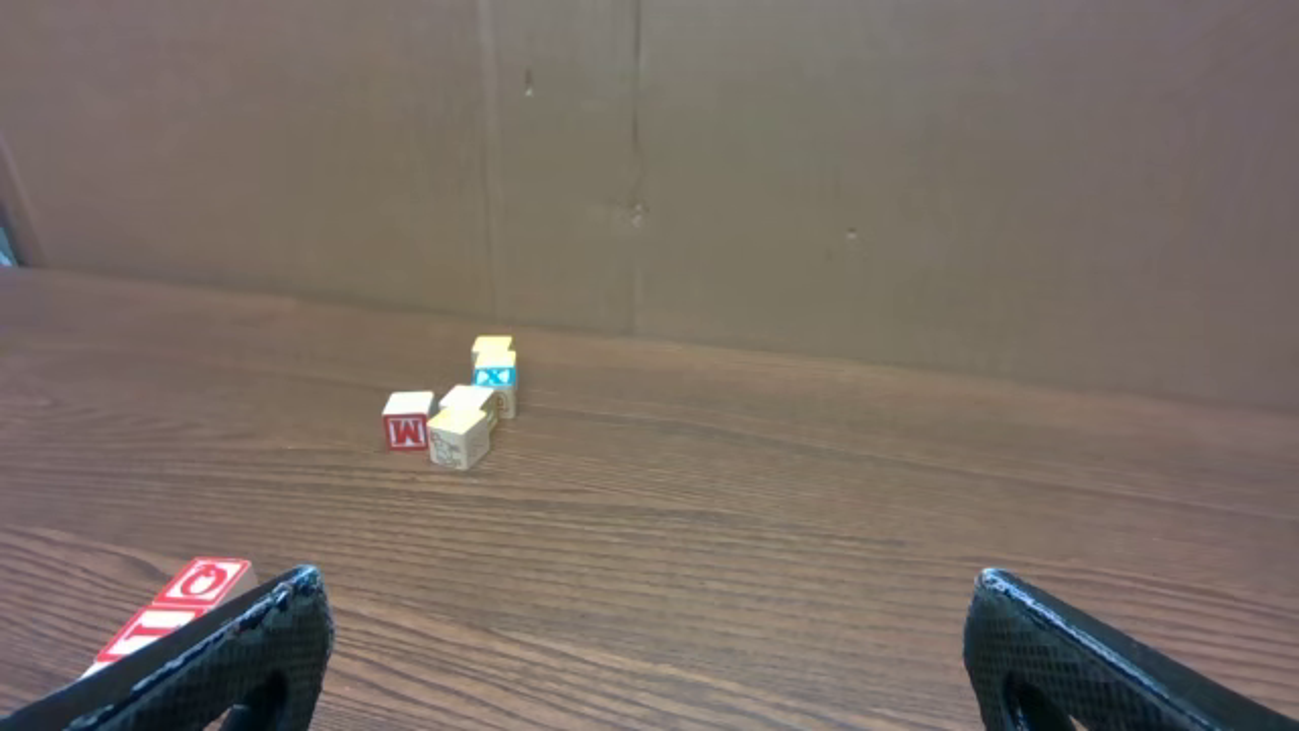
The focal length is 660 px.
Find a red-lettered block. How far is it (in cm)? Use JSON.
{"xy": [408, 409], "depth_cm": 45.4}
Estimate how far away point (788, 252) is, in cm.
58.9
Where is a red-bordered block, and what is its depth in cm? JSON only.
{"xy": [206, 579], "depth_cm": 30.6}
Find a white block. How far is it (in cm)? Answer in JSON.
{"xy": [457, 427], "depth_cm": 43.4}
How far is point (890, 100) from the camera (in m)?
0.52
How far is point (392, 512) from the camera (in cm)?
40.1
